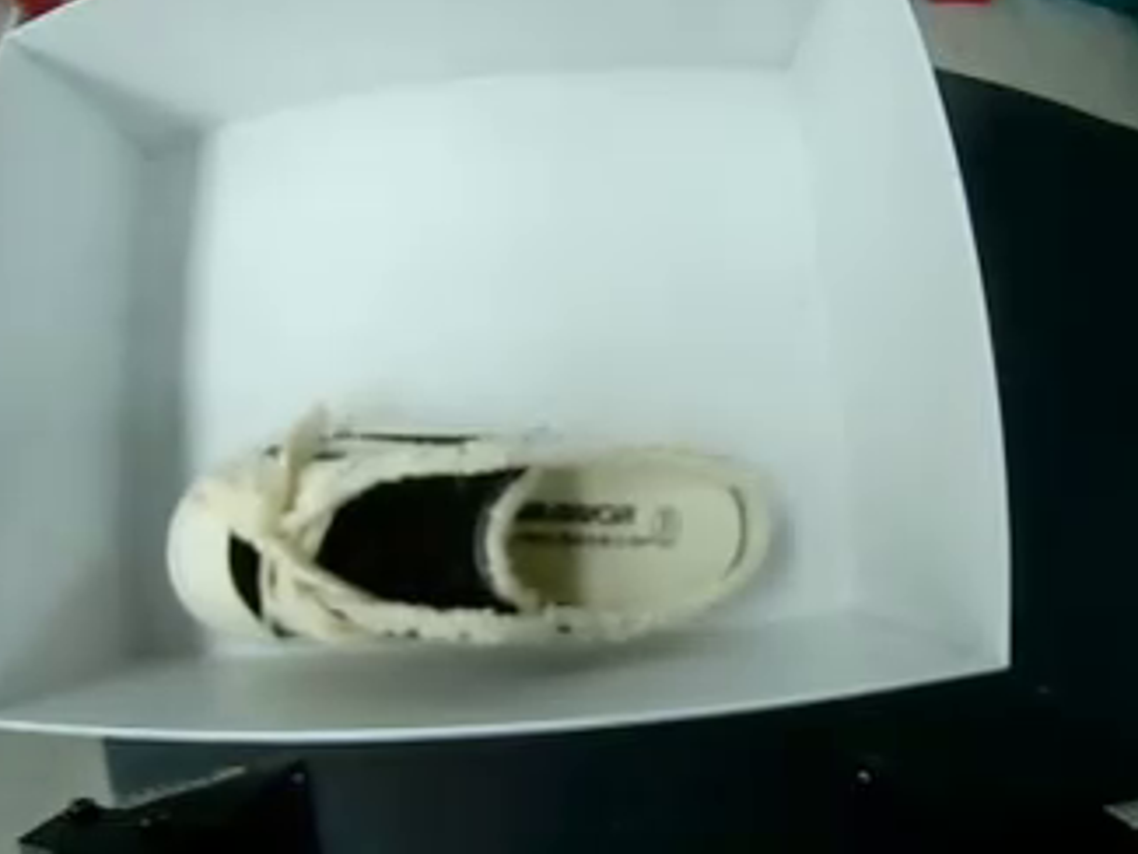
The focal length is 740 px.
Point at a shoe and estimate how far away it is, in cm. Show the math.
Position in the image: (334, 533)
Edges: (459, 640), (477, 438)
Size in the image = sqrt((477 - 459)^2 + (640 - 438)^2) = 203 px
Physical size ≈ 7.4 cm
Distance = focal length * physical size / size in the image = 740 * 7.4 / 203 = 27.0 cm
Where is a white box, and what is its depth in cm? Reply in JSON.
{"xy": [569, 162], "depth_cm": 34.0}
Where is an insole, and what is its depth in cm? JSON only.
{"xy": [614, 533], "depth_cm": 31.5}
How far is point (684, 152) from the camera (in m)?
0.340
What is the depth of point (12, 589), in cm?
24.1
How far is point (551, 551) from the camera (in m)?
0.316
